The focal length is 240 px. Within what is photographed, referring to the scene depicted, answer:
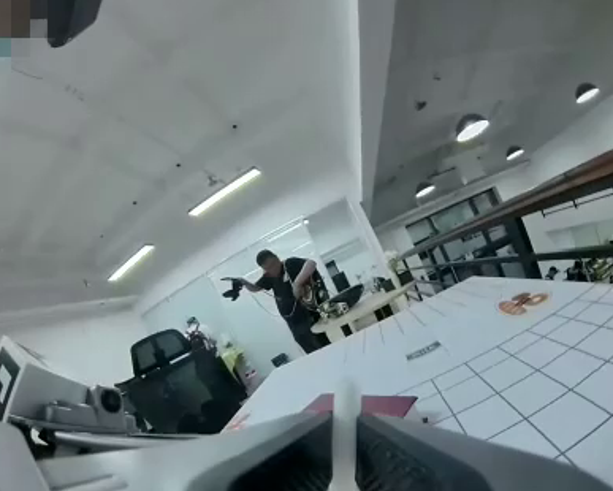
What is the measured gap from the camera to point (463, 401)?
23.7 cm

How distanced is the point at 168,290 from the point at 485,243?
8.332 m

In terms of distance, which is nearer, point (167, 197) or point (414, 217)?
point (167, 197)

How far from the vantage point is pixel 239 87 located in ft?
9.517

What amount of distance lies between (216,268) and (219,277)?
0.194 m

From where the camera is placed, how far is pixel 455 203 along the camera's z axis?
5798 millimetres

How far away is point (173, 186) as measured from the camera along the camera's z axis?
3967 mm

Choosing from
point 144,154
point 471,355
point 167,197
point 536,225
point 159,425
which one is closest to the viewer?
point 471,355

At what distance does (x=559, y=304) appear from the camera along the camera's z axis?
0.299 metres

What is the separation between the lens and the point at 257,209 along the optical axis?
14.846ft

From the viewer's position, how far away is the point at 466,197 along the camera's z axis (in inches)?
221.81

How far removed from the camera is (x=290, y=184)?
4.425 metres

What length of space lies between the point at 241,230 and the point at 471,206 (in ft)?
19.033

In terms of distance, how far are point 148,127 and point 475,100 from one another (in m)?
5.264

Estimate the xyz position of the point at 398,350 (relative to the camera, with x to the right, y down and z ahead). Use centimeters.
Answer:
(23.1, 26.3, 53.3)

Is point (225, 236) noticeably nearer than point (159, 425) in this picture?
No

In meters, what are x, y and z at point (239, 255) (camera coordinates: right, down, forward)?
(-1.261, 0.174, 4.558)

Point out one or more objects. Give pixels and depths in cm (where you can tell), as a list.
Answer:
- person (285, 292): 217.5 cm
- white straw (344, 483)
